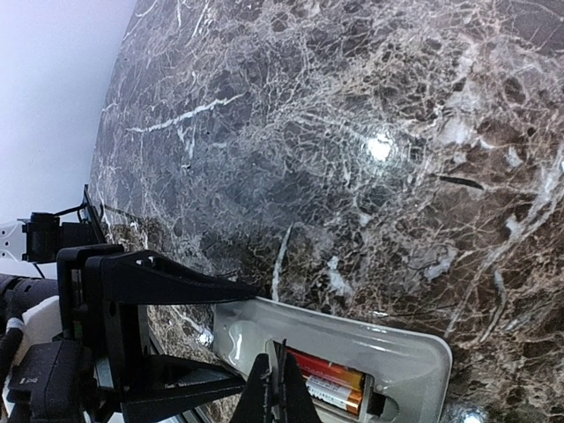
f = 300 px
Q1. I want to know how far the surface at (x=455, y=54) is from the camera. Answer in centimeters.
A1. 9.3 centimeters

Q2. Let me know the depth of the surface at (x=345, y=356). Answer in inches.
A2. 4.1 inches

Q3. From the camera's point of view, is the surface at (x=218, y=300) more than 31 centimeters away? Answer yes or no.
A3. no

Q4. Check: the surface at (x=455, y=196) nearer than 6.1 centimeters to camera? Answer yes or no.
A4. no

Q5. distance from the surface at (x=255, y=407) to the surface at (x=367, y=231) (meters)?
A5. 0.083 meters

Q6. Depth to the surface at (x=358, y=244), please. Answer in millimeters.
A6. 125 millimeters

